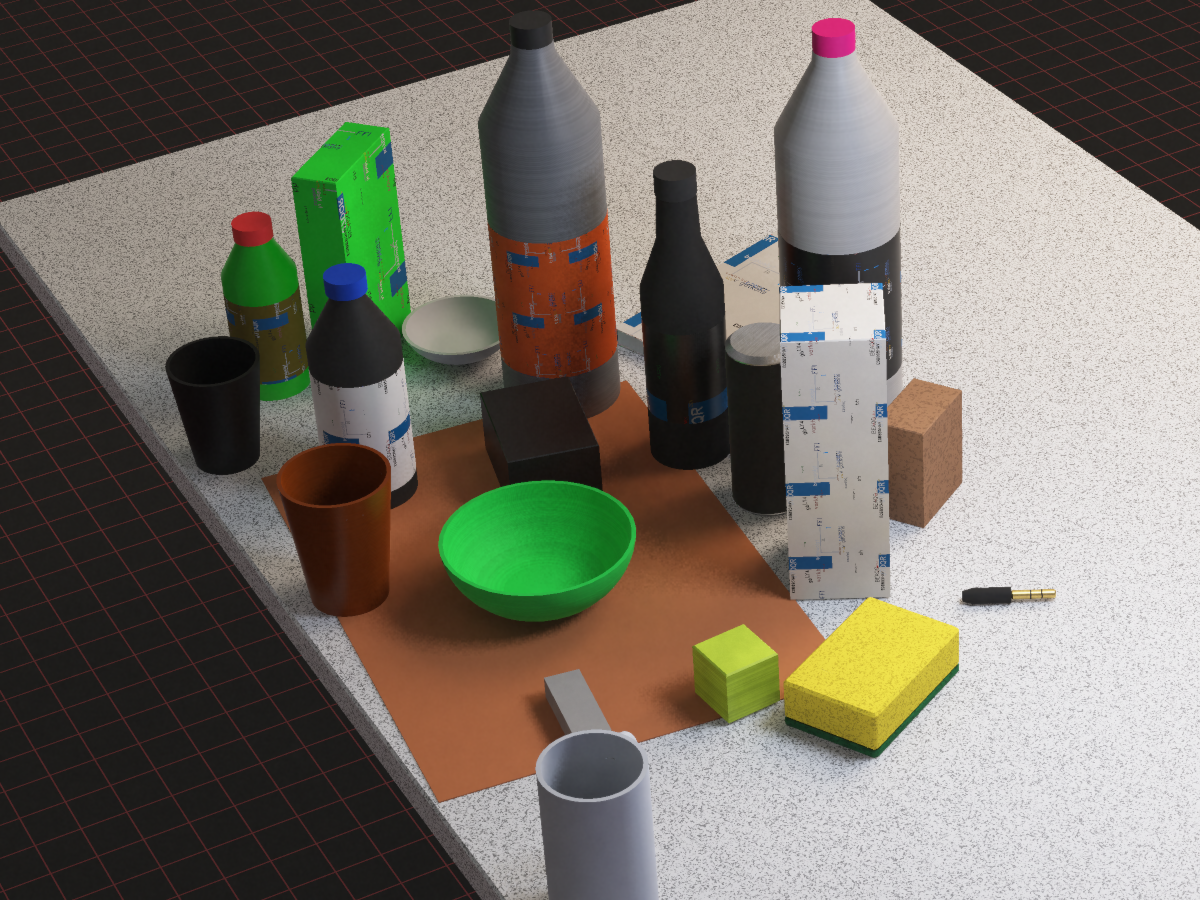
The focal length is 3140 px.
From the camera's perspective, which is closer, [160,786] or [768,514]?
[768,514]

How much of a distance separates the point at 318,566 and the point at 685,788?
0.317m

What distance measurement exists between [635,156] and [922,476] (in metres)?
0.604

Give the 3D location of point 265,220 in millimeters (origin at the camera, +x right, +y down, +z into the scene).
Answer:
(-249, -171, 2341)

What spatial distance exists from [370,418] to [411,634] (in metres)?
0.171

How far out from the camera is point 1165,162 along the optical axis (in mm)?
3980

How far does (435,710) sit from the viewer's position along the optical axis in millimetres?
2066

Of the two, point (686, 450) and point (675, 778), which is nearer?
point (675, 778)

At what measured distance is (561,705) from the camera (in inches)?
80.15

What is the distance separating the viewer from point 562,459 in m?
2.224

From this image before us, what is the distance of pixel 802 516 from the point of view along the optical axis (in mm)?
2100

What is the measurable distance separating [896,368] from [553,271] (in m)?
0.261

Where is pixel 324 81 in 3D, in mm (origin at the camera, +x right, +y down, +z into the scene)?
(-380, -508, 4326)

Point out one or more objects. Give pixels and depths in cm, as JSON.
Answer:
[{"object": "bottle", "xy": [683, 330], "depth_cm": 221.3}, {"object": "bowl", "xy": [538, 548], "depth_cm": 219.6}]

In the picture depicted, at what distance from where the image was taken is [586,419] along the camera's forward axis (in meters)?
2.252

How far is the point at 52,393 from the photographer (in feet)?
12.136

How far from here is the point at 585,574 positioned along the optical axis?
7.128ft

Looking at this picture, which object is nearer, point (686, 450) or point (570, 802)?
point (570, 802)
